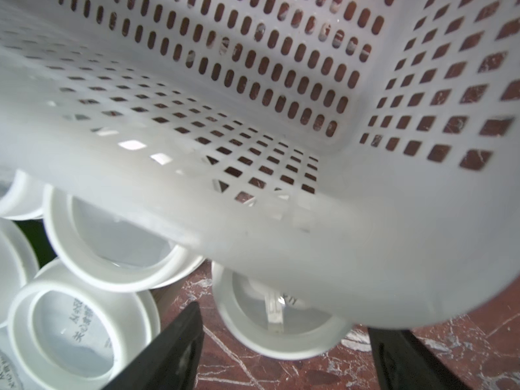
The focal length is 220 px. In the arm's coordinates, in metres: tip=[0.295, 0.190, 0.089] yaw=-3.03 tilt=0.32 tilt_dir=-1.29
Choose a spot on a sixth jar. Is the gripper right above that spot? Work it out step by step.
Sixth jar: pixel (274, 320)
Spot straight below the gripper: (286, 303)
Offset right in the image ≈ -0.005 m
Offset up in the image ≈ -0.008 m
Image right, in the arm's axes = (cos(yaw), sin(yaw)) = (cos(-3.03), sin(-3.03)) = (-0.994, -0.111)
Image up, in the arm's axes = (-sin(yaw), cos(yaw)) = (0.111, -0.994)
Move = offset right × image right + offset up × image up = -0.005 × (-0.994, -0.111) + (-0.008) × (0.111, -0.994) = (0.004, 0.009) m
Target = tip + move = (0.295, 0.190) + (0.004, 0.009) = (0.299, 0.199) m
Length of the move = √(0.004² + 0.009²) = 0.010 m
Lined up (within 0.02 m)? 0.010 < 0.02, so yes
